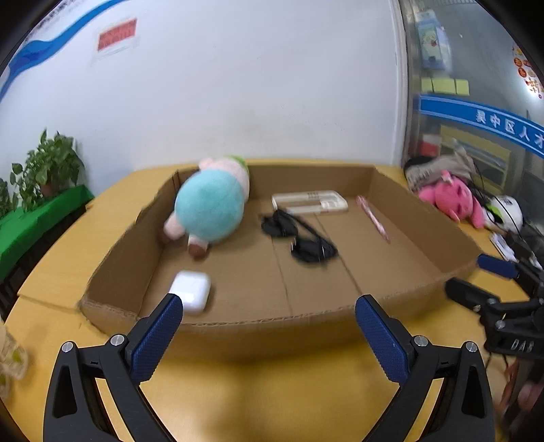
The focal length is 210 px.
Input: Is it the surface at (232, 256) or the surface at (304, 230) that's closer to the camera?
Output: the surface at (232, 256)
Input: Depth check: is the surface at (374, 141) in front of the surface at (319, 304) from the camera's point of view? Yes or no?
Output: no
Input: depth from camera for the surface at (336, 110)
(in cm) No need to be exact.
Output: 79 centimetres
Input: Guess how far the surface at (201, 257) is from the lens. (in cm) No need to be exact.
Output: 27 centimetres
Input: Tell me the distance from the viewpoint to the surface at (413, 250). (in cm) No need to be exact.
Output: 30 centimetres
